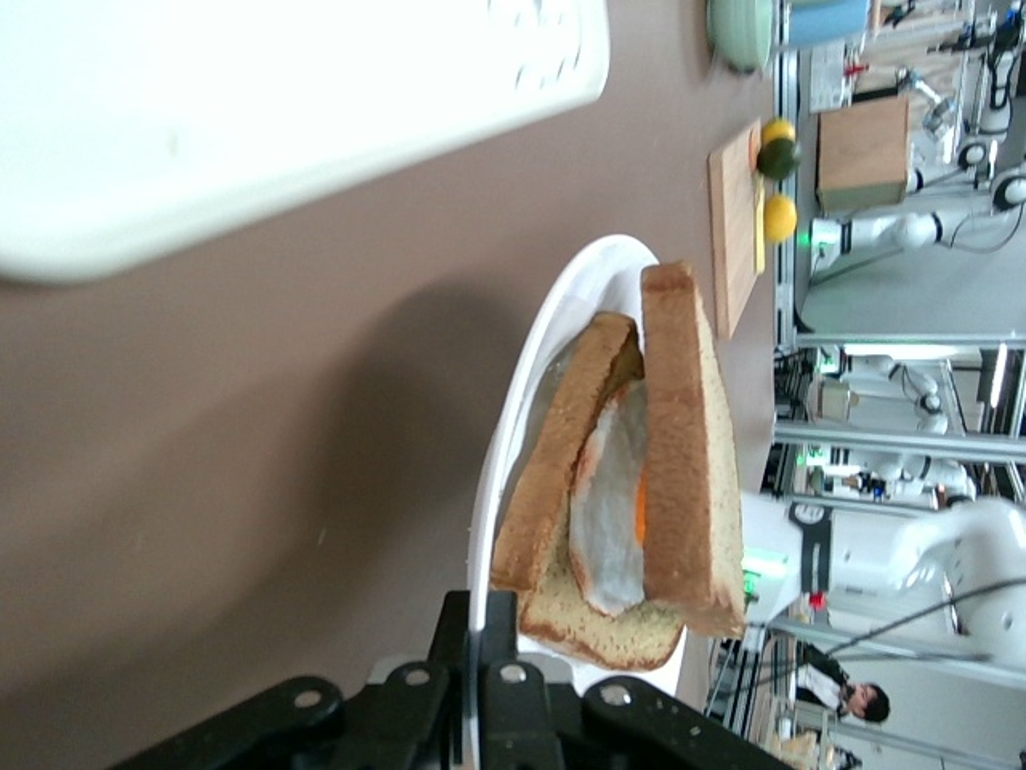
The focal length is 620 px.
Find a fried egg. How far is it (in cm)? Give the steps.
Pixel: (605, 515)
Edge pixels: (607, 613), (608, 401)
Span in pixels = sqrt((608 - 607)**2 + (613 - 401)**2) = 212 px
Physical span ~ 7.0 cm
Depth = focal length * physical span / span in pixels = 620 * 7.0 / 212 = 20.5 cm
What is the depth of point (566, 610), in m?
0.195
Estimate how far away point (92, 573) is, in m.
0.149
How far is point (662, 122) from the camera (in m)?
0.562
